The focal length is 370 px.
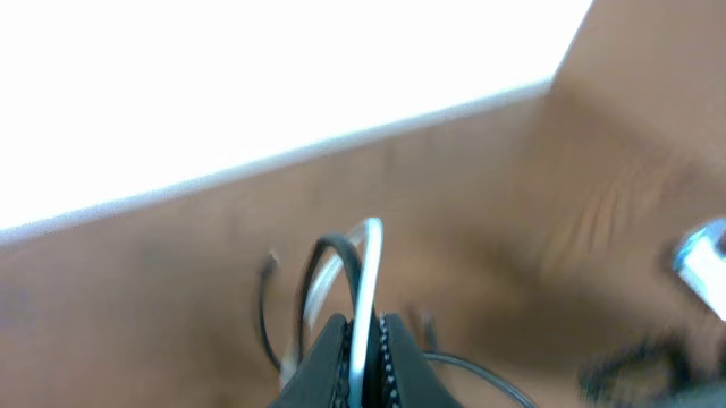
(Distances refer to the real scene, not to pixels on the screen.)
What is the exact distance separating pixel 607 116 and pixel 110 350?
0.905m

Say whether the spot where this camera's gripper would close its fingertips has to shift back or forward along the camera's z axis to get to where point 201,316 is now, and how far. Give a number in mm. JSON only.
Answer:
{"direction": "forward", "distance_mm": 248}

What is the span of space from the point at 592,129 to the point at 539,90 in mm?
145

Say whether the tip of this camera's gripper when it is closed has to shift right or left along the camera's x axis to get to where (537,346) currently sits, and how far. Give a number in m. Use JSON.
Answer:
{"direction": "right", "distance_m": 0.177}

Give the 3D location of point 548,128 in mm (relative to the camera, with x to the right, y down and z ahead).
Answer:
(342, -142, 687)

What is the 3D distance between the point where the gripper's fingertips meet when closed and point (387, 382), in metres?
0.025

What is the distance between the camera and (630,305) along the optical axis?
433 mm

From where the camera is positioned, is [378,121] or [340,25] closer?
[340,25]

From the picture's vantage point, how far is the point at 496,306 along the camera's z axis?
15.84 inches

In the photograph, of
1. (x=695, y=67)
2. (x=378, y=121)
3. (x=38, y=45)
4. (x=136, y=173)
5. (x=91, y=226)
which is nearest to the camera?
(x=38, y=45)

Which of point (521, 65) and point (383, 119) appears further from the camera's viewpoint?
point (521, 65)

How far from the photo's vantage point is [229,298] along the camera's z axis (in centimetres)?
36.0

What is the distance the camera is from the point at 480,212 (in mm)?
499

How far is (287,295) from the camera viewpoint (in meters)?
0.371

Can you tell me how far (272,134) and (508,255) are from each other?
1.132 feet

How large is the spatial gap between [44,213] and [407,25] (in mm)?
492

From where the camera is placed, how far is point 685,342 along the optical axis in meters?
0.409

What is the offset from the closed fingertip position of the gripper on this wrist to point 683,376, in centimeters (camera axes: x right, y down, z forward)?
(21.4, 8.2, 14.9)

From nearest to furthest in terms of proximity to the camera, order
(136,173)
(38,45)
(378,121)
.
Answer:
(38,45) < (136,173) < (378,121)

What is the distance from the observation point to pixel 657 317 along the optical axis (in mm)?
426

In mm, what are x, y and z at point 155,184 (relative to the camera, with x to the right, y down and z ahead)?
(-252, -25, 440)

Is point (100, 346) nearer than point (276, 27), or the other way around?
point (100, 346)

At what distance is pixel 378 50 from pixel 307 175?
0.198 metres

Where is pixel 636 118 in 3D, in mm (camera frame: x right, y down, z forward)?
(555, -177, 747)

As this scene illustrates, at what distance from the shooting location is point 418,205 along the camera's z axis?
19.29 inches

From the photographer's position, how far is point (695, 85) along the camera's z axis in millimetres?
657

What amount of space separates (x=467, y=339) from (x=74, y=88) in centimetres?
44.4
